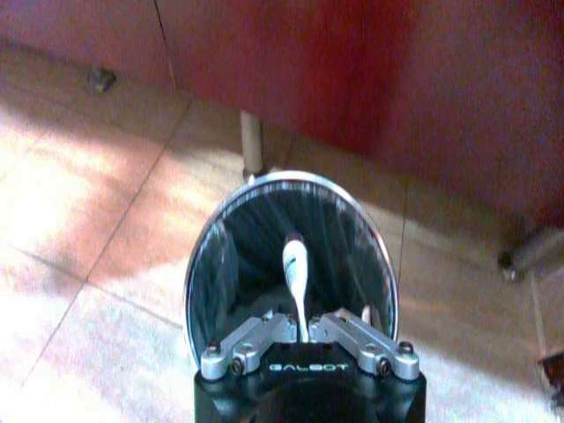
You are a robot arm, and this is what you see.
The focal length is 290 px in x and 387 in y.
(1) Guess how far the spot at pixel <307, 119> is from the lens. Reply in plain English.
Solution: 0.446 m.
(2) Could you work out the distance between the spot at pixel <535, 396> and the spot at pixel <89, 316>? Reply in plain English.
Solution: 0.780 m or so.
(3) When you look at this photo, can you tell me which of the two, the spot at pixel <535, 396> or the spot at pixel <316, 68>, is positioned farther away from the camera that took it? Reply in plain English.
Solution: Farther: the spot at pixel <535, 396>
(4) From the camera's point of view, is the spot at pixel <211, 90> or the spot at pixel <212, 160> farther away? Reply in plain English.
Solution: The more distant is the spot at pixel <212, 160>.
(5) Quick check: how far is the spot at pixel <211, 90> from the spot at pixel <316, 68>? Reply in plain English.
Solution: It's about 0.185 m.
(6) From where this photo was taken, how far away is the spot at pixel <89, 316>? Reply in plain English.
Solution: Approximately 0.503 m.
